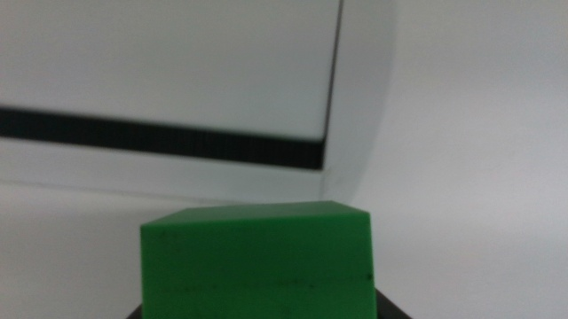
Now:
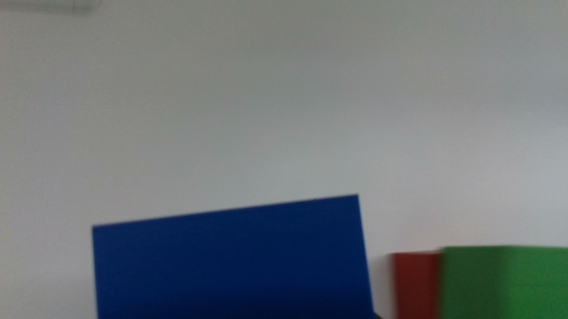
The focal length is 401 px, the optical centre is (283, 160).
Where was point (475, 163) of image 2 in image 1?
out of view
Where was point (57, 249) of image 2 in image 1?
out of view
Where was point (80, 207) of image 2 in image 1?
out of view
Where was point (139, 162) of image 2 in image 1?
out of view
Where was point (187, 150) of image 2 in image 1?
out of view
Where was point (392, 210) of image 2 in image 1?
out of view
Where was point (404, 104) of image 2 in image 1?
out of view
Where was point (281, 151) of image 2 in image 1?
out of view
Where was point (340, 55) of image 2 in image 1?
out of view
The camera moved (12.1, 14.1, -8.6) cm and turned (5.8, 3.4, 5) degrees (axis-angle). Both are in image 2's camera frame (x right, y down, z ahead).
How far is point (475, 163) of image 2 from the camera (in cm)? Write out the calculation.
In image 1: out of view, so can't triangulate
Depth by eye ≈ 23.7 cm
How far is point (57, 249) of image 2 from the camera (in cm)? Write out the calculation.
In image 1: out of view, so can't triangulate
Depth by eye ≈ 22.9 cm
